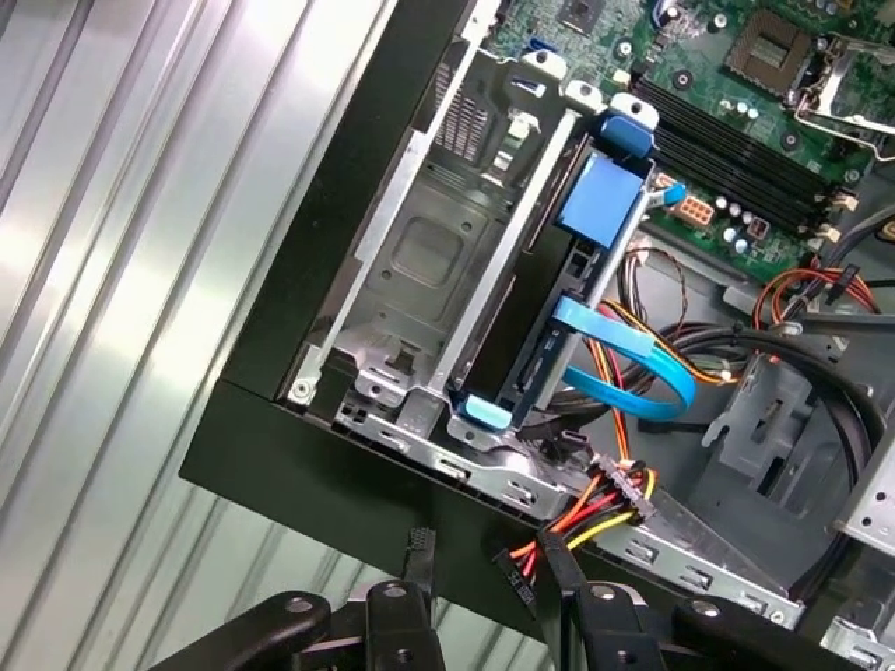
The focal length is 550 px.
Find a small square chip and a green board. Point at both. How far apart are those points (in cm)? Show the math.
Small square chip: pixel (772, 48), depth ~ 32.2 cm
Green board: pixel (697, 49), depth ~ 32.1 cm
Difference in the image plane ~ 4.5 cm
Depth difference = 32.2 - 32.1 = 0.1 cm
Distance = sqrt(difference in the image plane**2 + depth difference**2) = sqrt(4.5**2 + 0.1**2) = 4.5 cm
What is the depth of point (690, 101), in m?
0.32
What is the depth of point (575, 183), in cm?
18.5
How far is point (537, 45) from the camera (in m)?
0.31
